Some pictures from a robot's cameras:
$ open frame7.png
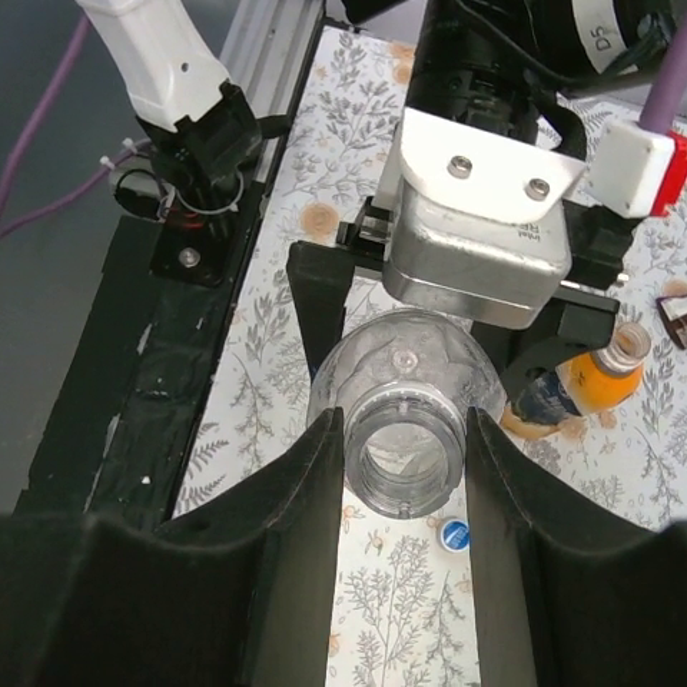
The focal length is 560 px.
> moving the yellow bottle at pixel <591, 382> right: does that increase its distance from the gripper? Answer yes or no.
yes
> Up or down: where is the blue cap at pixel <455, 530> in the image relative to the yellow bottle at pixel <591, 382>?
down
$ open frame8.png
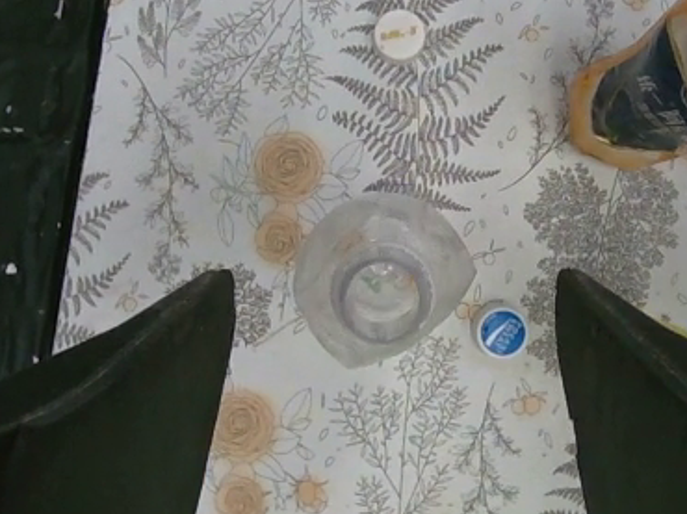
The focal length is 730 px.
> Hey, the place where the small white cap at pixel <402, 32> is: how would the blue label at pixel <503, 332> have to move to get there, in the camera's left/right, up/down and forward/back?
left by 6 centimeters, then up by 17 centimeters, then forward by 1 centimeter
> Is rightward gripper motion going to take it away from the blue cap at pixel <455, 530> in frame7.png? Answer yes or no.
no
